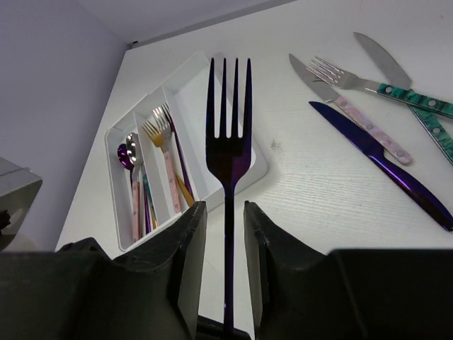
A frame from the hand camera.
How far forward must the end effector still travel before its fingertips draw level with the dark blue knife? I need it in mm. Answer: 158mm
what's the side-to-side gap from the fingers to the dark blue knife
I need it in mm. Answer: 156mm right
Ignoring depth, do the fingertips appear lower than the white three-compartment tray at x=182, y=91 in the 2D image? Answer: yes
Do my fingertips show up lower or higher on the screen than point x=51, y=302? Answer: higher
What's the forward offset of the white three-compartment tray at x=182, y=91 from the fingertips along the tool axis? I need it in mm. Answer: 378mm
